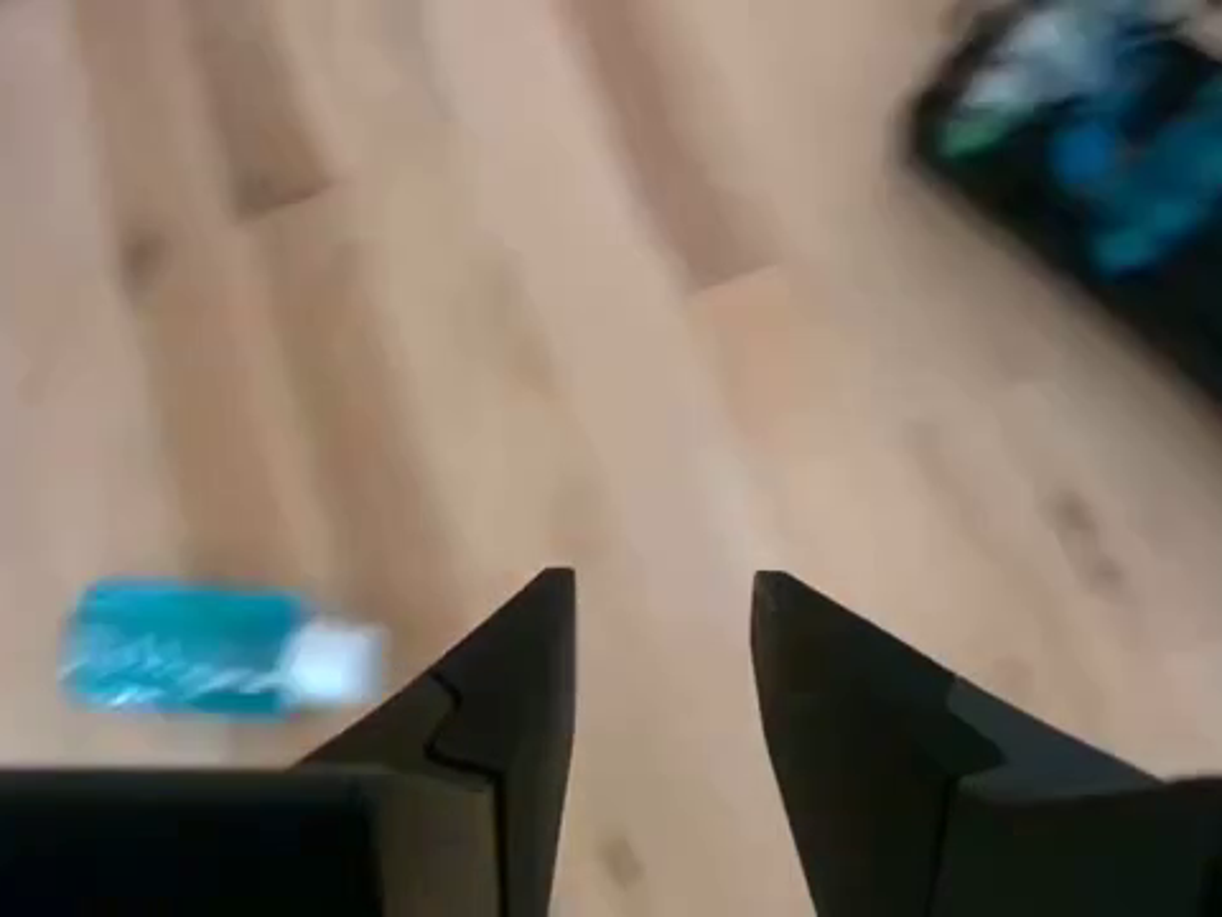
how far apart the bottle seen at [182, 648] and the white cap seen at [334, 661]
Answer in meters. 0.046 m.
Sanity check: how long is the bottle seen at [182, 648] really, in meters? 0.093 m.
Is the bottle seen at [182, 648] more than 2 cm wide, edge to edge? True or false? True.
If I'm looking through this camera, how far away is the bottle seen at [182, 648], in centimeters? 23.3 cm.
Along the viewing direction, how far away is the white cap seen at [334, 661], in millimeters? 228 mm.
